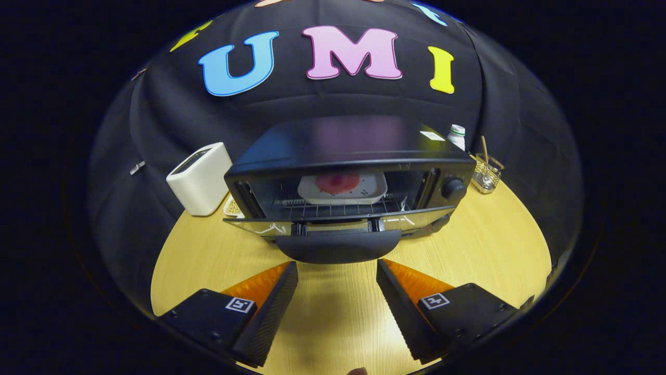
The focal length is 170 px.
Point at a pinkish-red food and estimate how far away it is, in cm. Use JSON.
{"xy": [334, 184], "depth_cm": 29.0}
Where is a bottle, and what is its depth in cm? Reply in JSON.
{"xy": [456, 134], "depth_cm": 31.1}
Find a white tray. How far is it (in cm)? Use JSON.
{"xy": [366, 194], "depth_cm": 26.7}
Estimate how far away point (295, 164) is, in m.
0.168
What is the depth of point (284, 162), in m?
0.174
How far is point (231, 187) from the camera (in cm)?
17.6
